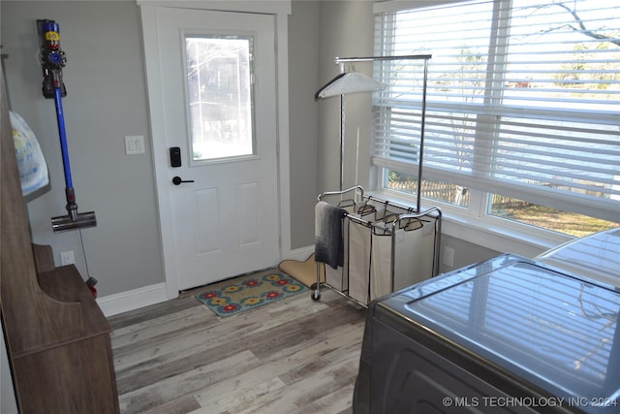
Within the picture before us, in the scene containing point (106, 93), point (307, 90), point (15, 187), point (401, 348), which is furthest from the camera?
point (307, 90)

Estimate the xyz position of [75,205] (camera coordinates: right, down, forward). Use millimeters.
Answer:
(-1322, -11, 2600)

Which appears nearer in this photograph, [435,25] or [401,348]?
[401,348]

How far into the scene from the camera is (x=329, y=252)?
2.87 meters

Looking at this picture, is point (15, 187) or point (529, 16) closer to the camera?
point (15, 187)

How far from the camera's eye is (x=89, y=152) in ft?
9.19

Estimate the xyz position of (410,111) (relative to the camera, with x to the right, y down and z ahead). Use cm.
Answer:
(67, -64, 309)

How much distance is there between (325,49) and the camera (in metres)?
3.59

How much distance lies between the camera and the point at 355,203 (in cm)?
313

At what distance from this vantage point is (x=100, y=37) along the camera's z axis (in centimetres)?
271

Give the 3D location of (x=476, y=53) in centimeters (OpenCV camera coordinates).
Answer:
(95, -87, 264)

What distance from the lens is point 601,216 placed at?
2.20 m

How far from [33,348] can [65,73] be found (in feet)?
5.56

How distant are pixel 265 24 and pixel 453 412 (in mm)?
3098

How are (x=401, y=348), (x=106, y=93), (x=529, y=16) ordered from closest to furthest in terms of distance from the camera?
(x=401, y=348), (x=529, y=16), (x=106, y=93)

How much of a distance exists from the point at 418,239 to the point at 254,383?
121 centimetres

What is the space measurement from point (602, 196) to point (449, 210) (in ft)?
2.99

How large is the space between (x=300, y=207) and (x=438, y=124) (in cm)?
140

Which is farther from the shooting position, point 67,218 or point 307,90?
point 307,90

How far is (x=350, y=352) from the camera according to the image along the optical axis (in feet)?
8.63

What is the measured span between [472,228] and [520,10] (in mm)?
1196

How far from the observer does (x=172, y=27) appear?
2.95 m

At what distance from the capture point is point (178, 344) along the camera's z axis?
8.98 feet
